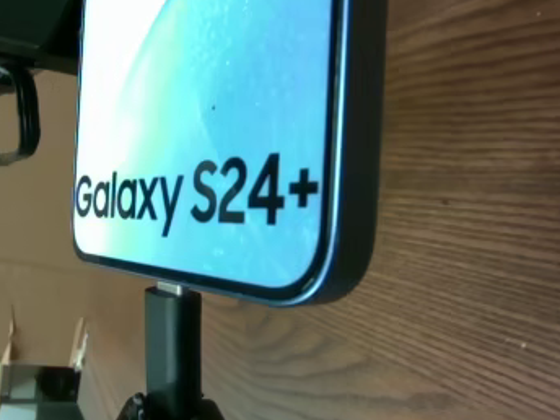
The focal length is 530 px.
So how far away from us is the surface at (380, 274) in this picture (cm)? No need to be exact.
27 centimeters
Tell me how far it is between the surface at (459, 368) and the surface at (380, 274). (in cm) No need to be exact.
6 centimeters
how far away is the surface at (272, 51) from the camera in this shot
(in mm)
69 millimeters
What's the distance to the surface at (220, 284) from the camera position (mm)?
73 millimeters
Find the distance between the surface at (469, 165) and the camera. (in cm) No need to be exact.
23 centimeters
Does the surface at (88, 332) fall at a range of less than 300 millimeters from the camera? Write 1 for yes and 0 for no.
0
